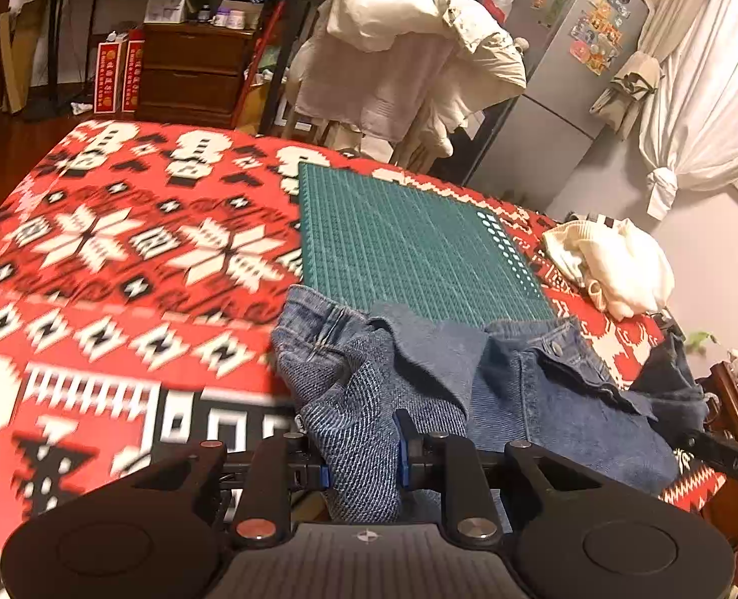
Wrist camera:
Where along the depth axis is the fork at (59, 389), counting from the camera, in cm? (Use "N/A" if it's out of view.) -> N/A
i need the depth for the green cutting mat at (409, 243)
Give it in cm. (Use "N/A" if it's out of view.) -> Approximately 39.3cm.
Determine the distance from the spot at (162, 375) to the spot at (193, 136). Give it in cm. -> 34.3cm or so.
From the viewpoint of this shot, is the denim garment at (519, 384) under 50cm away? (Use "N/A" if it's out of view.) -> yes
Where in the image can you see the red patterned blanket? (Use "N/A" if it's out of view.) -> (116, 284)
